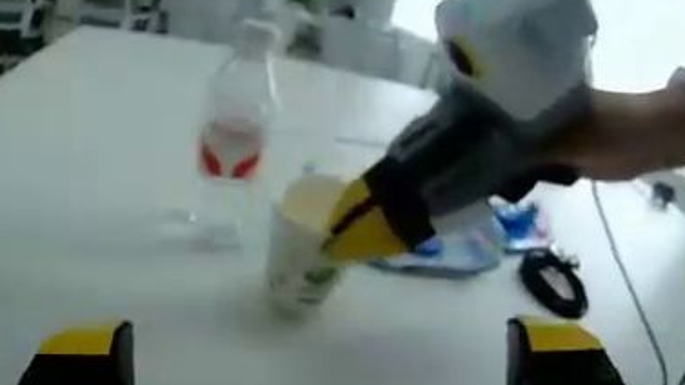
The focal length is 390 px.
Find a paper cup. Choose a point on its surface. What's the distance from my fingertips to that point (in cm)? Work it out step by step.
Where the fingertips would meet: at (302, 310), depth ≈ 12.4 cm
Paper cup: at (302, 276), depth ≈ 23.6 cm
Forward = object depth − fingertip depth = 23.6 − 12.4 = 11.2 cm
Right of the fingertips ≈ -0.2 cm
Down from the fingertips ≈ 2.2 cm
Straight-line distance = √(forward² + right² + down²) = √(11.2² + (-0.2)² + 2.2²) = 11.4 cm
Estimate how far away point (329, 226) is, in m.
0.233
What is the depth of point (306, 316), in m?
0.263
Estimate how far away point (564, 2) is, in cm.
13.3
